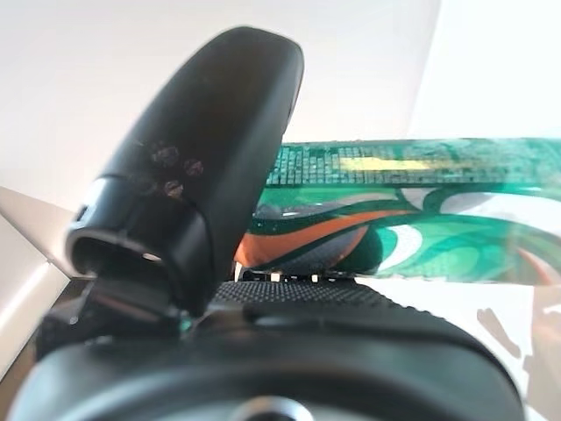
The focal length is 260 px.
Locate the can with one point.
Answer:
(420, 202)

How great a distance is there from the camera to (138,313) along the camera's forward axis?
0.052 metres

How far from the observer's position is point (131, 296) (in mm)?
53
